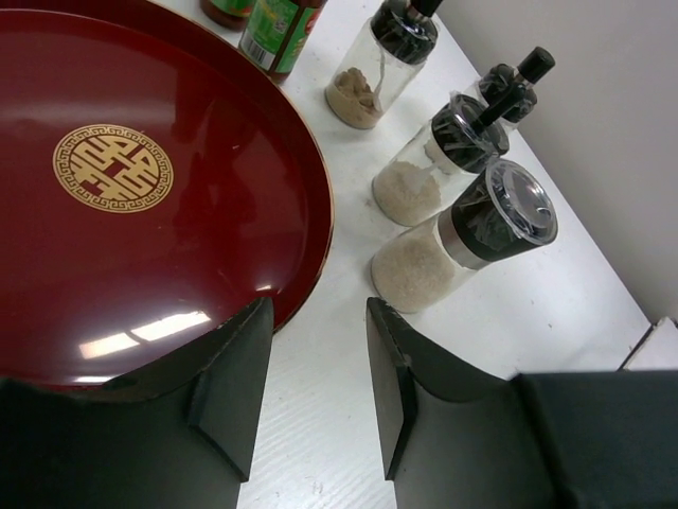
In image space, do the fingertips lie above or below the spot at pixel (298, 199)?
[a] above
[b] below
b
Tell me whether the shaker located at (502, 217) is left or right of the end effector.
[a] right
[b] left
a
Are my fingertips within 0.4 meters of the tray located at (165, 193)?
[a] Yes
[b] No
a
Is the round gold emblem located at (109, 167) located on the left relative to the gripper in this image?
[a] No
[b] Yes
b
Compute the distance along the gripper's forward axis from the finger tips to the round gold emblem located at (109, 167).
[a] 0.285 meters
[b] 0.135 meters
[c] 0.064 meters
b
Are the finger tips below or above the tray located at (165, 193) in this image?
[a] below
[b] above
a
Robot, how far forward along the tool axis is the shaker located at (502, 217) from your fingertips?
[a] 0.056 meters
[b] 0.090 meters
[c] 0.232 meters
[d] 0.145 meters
b
